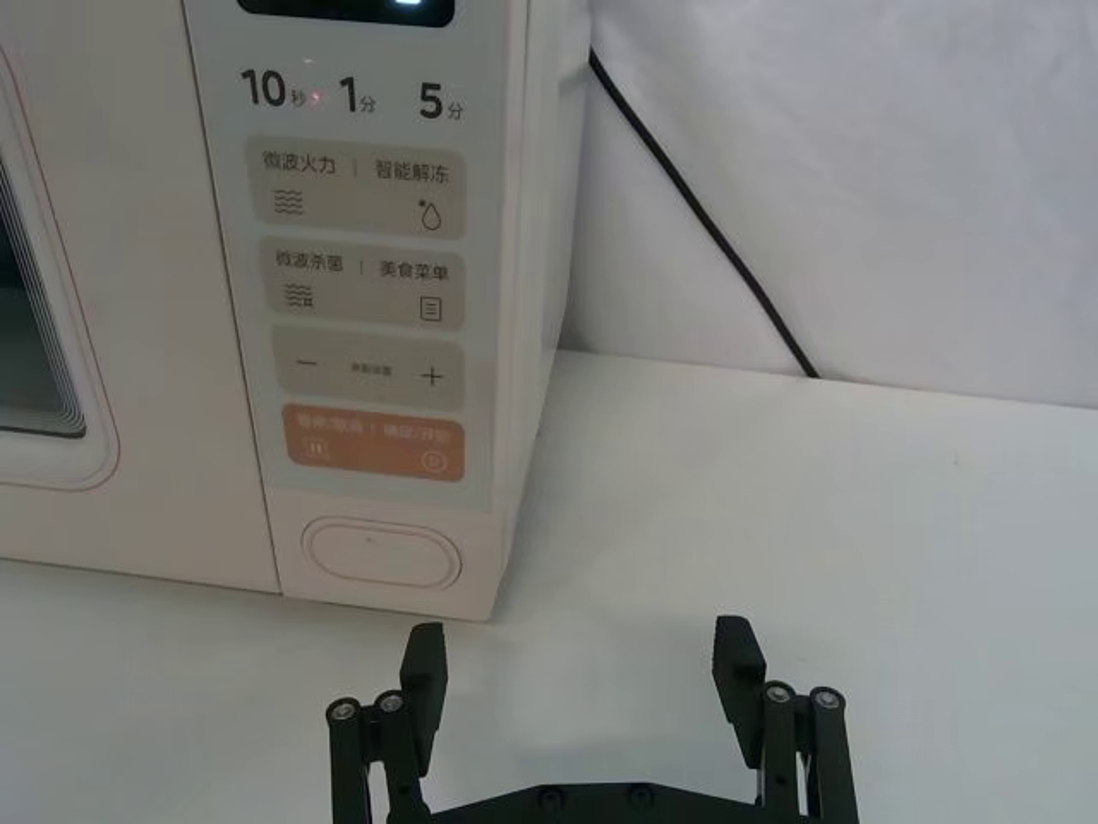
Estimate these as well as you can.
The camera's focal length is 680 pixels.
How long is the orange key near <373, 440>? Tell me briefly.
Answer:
Around 58 millimeters long.
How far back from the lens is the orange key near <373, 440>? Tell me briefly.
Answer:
Looks like 215 millimeters.
